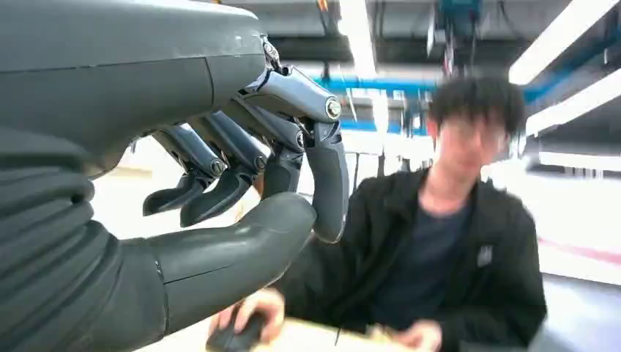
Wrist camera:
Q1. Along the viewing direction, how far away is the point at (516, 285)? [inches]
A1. 26.4 inches, roughly.

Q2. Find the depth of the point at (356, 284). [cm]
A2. The depth is 75.6 centimetres.

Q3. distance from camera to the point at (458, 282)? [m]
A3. Maybe 0.710 metres.

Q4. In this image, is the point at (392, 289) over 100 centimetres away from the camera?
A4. No

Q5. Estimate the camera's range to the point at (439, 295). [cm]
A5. About 73.0 centimetres.

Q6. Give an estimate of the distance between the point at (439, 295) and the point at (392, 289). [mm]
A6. Straight line: 107 millimetres.

